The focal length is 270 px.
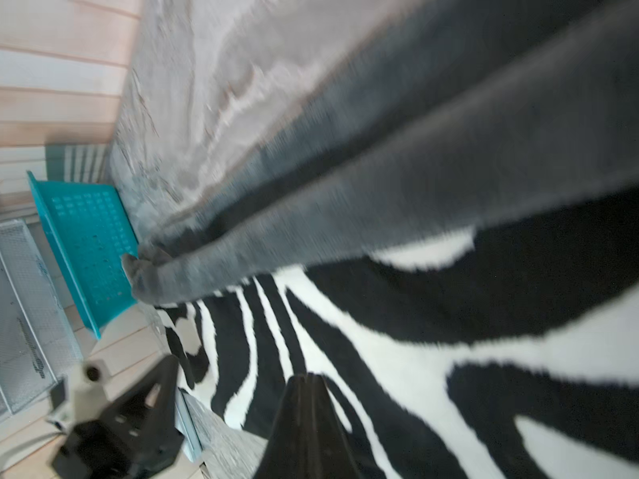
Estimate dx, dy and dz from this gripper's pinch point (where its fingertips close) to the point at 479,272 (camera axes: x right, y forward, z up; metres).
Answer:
(0.068, 0.017, 0.037)

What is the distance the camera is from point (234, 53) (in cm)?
18.0

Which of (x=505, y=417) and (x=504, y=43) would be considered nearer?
(x=504, y=43)

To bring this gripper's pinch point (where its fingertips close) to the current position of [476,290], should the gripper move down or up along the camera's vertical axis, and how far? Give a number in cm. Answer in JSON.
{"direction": "up", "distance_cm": 3.0}

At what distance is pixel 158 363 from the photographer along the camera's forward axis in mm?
269

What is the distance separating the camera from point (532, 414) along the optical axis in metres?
0.117

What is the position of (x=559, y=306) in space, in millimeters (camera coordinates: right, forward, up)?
(87, 99, -23)

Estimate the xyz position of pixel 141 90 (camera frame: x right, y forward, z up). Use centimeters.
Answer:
(-20.0, 29.5, 15.6)

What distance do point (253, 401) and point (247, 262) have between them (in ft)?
0.560

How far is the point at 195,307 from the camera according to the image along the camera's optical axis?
0.329 metres

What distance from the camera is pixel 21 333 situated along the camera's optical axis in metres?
0.533

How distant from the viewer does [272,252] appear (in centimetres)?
17.0

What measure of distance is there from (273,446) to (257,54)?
18.9cm

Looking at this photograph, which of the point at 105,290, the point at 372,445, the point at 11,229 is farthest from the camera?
the point at 11,229

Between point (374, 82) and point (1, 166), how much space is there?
64.8 centimetres

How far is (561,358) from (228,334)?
0.879 ft

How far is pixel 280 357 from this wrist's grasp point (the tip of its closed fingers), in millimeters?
151

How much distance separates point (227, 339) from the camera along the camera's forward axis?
290 mm

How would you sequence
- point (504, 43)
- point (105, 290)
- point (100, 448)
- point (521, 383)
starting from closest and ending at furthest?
point (504, 43)
point (521, 383)
point (100, 448)
point (105, 290)

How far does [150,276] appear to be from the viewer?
0.302 meters

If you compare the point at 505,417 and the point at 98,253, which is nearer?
the point at 505,417

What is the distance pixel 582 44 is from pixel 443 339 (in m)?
0.111

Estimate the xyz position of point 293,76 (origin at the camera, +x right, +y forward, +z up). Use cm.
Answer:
(-1.5, 15.4, 8.8)

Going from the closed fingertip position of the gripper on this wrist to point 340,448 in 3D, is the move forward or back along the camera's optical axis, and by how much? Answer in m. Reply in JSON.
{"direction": "back", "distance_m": 0.033}

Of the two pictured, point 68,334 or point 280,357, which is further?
point 68,334

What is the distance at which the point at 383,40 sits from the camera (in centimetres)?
11.7

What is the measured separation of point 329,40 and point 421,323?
0.139 metres
